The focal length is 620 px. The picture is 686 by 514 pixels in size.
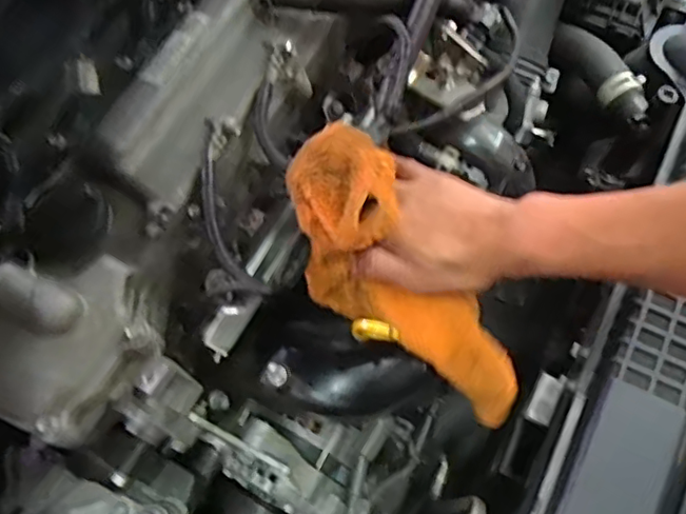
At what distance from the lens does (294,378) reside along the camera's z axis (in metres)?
0.46

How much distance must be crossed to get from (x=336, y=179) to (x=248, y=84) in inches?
5.10

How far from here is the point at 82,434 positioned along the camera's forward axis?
0.42 meters

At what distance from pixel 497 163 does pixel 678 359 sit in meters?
0.21

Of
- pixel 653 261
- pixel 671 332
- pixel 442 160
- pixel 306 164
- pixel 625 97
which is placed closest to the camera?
pixel 653 261

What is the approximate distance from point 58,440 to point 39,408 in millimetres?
25

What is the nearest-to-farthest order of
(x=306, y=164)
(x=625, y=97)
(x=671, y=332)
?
(x=306, y=164) → (x=671, y=332) → (x=625, y=97)

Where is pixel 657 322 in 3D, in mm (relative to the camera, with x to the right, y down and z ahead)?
(247, 52, 487)

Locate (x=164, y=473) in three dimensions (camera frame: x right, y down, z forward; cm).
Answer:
(-14.6, 17.7, 50.6)

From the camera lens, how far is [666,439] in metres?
0.46

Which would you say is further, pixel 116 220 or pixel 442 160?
pixel 442 160

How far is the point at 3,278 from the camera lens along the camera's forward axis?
420 mm

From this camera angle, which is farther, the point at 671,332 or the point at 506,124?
the point at 506,124

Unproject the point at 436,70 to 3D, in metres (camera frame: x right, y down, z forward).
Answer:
(0.084, -0.168, 0.555)

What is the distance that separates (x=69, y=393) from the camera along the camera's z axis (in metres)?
0.41

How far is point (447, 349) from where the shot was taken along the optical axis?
465mm

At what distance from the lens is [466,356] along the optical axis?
1.533 feet

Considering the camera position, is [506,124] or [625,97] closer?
[506,124]

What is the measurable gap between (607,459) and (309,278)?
0.26 m

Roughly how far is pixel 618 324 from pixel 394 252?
8.00 inches

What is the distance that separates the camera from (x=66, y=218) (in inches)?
18.18

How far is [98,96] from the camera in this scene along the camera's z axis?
1.675 ft

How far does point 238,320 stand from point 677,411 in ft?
1.10
